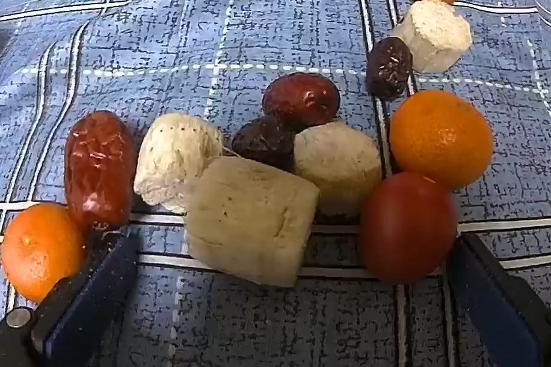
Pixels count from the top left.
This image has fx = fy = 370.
If you ran np.flipud on the photo, which side would the tomato at (408, 218) appear on, left or right?
Answer:
Right
Turn the photo upside down with a half-turn. Is the tomato at (408, 218) then to the left or right of the beige cut chunk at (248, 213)?
Answer:
Left
